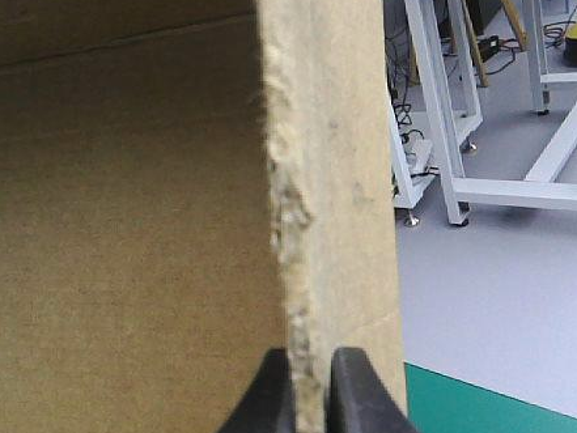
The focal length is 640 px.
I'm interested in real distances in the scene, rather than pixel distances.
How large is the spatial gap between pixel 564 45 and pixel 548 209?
6.085ft

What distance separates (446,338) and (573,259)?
0.575 meters

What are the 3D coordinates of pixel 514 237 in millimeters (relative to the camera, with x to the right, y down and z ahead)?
(893, 83, 2530)

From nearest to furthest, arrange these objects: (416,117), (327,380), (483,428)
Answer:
(327,380)
(483,428)
(416,117)

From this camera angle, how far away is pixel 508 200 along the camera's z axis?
256.6 centimetres

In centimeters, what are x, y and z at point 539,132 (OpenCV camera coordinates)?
(122.6, -40.9, 313.7)

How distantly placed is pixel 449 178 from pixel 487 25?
230.7 centimetres

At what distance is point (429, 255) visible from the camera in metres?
2.604

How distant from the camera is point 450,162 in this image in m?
2.701

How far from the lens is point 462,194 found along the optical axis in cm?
269.6

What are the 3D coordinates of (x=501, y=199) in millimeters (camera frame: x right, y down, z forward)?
(859, -69, 2585)

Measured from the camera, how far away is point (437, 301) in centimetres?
234.1

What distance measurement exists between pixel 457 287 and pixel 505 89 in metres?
1.776

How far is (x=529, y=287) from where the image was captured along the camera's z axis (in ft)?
7.393

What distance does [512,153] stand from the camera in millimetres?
3045

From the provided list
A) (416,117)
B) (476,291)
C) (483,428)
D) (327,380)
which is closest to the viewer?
(327,380)

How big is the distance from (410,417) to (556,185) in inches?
80.17

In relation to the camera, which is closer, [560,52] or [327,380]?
[327,380]

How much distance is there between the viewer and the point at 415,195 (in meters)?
2.854

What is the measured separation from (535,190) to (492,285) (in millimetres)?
479

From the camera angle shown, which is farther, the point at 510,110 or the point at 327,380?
the point at 510,110

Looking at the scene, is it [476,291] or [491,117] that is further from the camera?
[491,117]

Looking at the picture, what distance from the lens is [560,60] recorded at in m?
3.887
